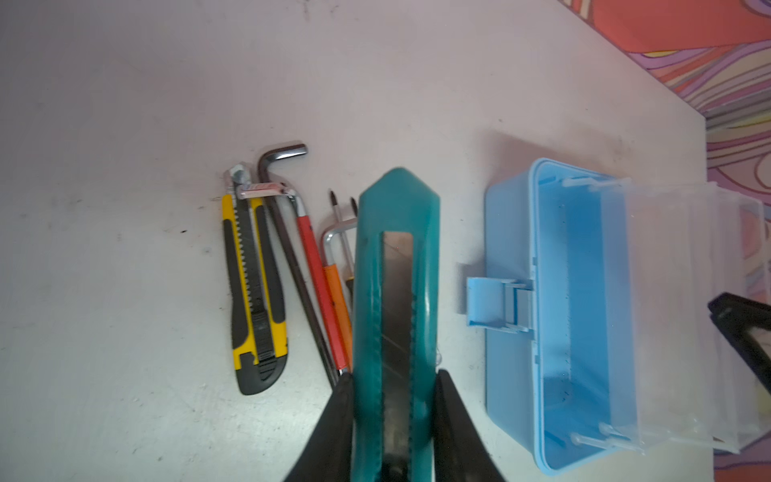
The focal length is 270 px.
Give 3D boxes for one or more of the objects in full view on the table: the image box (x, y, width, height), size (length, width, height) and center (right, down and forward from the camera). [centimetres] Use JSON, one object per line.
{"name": "yellow black utility knife", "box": [222, 164, 66, 231], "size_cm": [16.1, 3.7, 2.0], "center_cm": [-10.4, 2.4, 21.4]}

